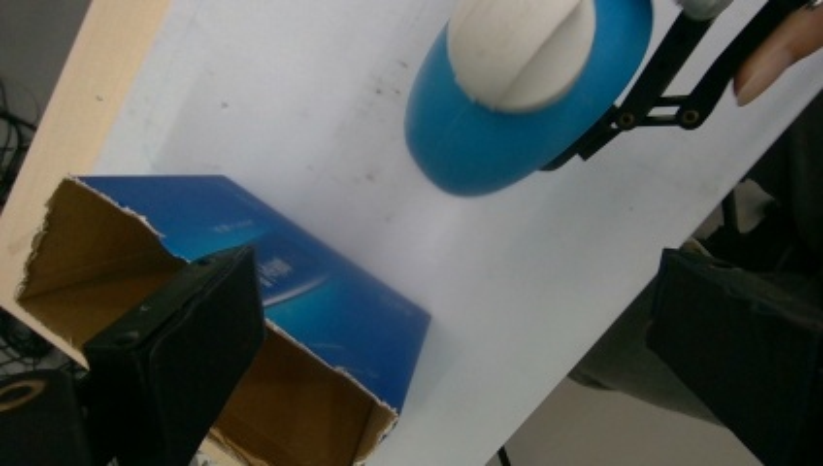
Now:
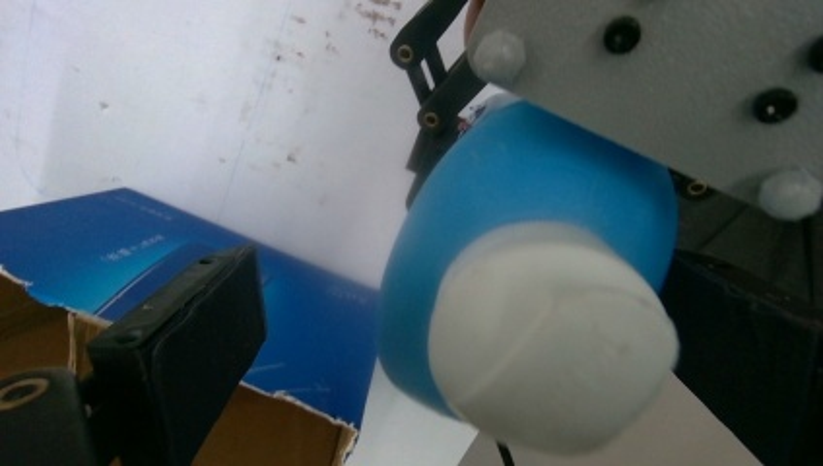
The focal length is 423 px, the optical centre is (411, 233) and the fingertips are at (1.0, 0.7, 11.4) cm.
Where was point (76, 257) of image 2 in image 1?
[192, 223]
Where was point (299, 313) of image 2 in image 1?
[356, 310]
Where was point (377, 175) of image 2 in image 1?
[438, 205]
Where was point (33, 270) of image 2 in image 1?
[164, 226]
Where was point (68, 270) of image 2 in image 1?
[188, 232]
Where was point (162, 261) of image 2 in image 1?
[251, 241]
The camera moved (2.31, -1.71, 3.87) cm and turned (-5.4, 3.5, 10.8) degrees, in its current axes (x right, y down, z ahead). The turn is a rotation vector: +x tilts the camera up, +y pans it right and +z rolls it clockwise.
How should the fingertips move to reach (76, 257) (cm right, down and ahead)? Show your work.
In image 1: (192, 223)
Lens distortion: small
With the camera's turn undone = (192, 223) rotated by (5.4, -3.5, -10.8) degrees = (156, 227)
Shift in x = 156 - 76 = 80 px
Pixels from centre = 156 - 411 = -255 px
Depth = (focal length · move right - pixels from centre · move ahead) / shift = (423 · 2.31 - (-255) · 3.87) / 80 = (977.13 - (-986.85)) / 80 = 1963.98 / 80 = 24.5 cm
Right of the camera ≈ -19.7 cm
Down from the camera ≈ 1.4 cm
From the fingertips = (right, down, depth) - fingertips = (-19.7, 1.4, 24.5) - (1.0, 0.7, 11.4) = (-20.7, 0.7, 13.1) cm
Between the fingers? no
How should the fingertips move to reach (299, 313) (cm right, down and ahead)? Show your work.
In image 1: (356, 310)
Lens distortion: small
With the camera's turn undone = (356, 310) rotated by (5.4, -3.5, -10.8) degrees = (342, 281)
Shift in x = 342 - 299 = 43 px
Pixels from centre = 342 - 411 = -69 px
Depth = (focal length · move right - pixels from centre · move ahead) / shift = (423 · 2.31 - (-69) · 3.87) / 43 = (977.13 - (-267.03)) / 43 = 1244.16 / 43 = 28.9 cm
Right of the camera = (x - centre x) · depth / focal length = (299 - 411) · 28.9 / 423 = -7.7 cm
Down from the camera = (y - centre y) · depth / focal length = (313 - 233) · 28.9 / 423 = 5.5 cm
From the fingertips = (right, down, depth) - fingertips = (-7.7, 5.5, 28.9) - (1.0, 0.7, 11.4) = (-8.7, 4.8, 17.5) cm
Between the fingers? no
